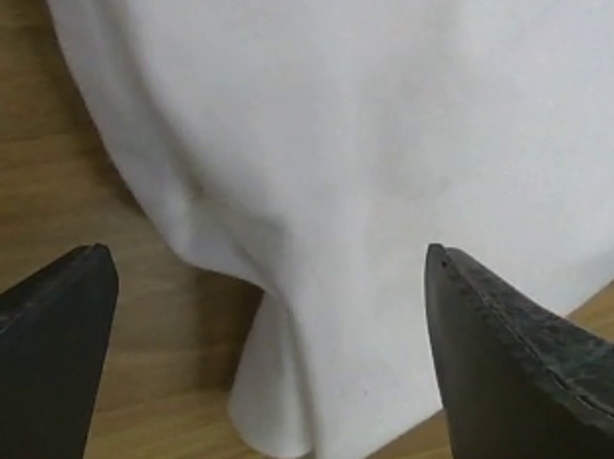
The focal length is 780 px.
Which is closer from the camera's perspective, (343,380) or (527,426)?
(527,426)

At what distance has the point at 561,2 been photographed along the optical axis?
20.5 centimetres

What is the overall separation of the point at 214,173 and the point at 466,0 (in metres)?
0.08

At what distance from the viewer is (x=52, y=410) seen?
0.382 feet

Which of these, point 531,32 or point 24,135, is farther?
point 531,32

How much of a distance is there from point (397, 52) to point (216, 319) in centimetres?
8.9

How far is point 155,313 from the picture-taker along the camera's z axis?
209 mm

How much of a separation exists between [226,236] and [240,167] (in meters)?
0.02

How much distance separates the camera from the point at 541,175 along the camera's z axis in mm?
217

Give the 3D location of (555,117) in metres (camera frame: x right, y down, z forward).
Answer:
(0.069, -0.031, 0.213)

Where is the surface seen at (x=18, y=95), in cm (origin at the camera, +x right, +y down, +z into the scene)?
(-6.7, -3.1, 17.6)

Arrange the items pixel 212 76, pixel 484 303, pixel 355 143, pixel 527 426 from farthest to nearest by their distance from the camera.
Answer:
1. pixel 355 143
2. pixel 212 76
3. pixel 484 303
4. pixel 527 426

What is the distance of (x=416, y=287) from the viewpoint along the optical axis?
0.698ft

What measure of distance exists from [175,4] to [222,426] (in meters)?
0.13

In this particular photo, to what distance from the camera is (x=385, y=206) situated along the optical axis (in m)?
0.20

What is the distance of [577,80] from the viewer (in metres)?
0.21

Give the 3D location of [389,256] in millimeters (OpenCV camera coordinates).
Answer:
(21, 7, 204)

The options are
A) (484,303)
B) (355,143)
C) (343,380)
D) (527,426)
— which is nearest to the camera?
(527,426)

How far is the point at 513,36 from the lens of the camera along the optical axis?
0.20m

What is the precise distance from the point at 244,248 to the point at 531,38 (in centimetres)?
9.4

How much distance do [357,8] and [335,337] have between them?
3.23 inches

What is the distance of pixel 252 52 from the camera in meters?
0.17
